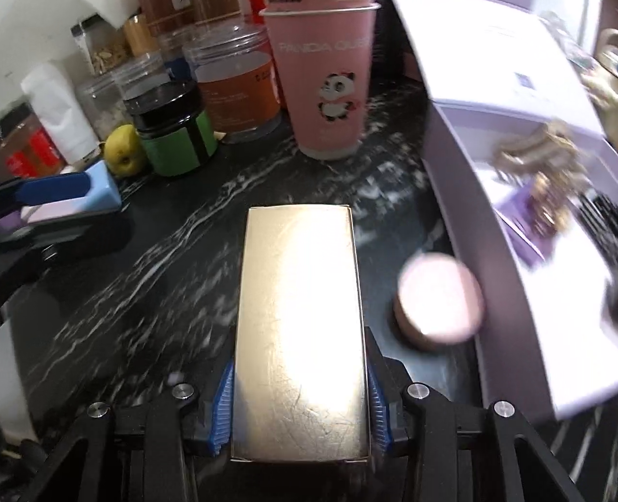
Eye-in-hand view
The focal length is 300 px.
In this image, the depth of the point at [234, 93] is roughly 9.5 inches.
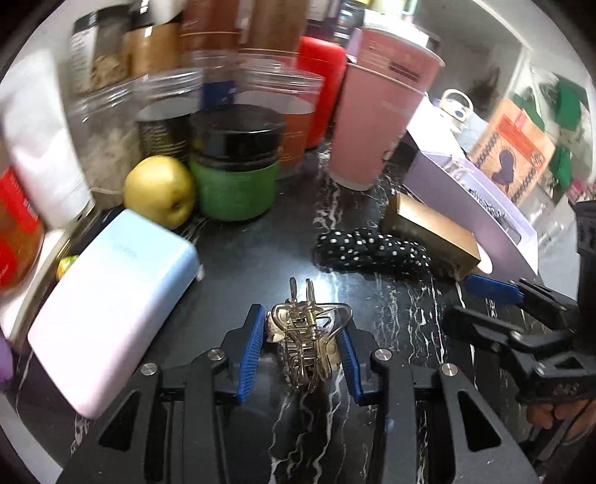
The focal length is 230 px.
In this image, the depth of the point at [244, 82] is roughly 6.0 inches.
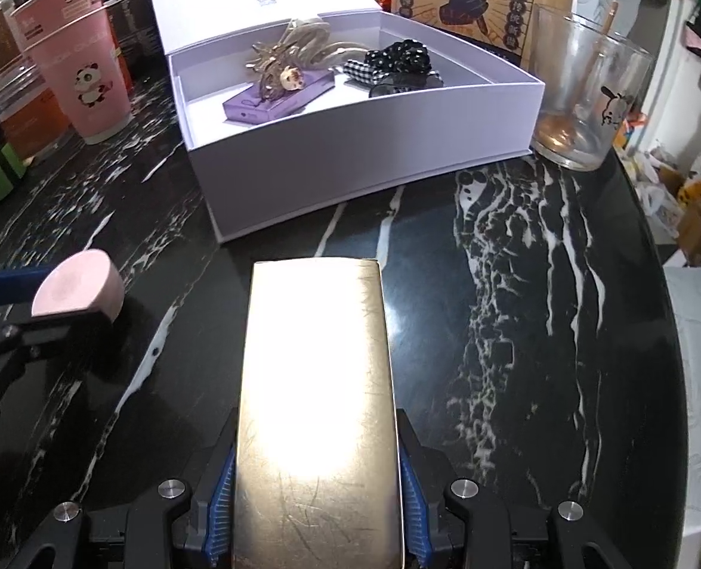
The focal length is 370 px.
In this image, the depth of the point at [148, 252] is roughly 7.3 inches.
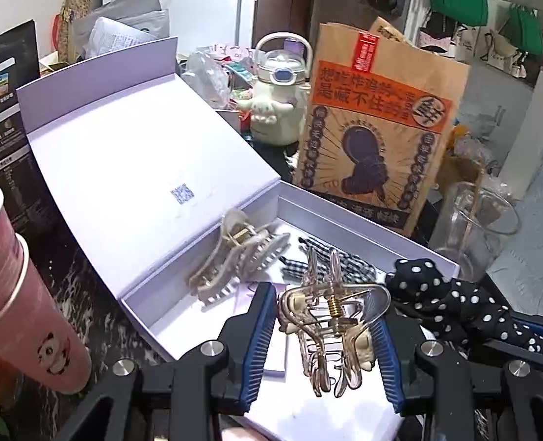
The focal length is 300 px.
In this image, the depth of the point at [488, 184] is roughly 51.4 inches.
